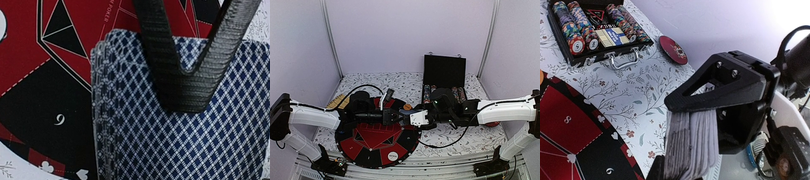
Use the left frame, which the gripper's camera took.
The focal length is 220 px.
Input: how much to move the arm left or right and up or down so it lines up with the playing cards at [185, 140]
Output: Right by 0.5 cm, up by 3.0 cm.
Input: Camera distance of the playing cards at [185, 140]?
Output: 7.5 cm.
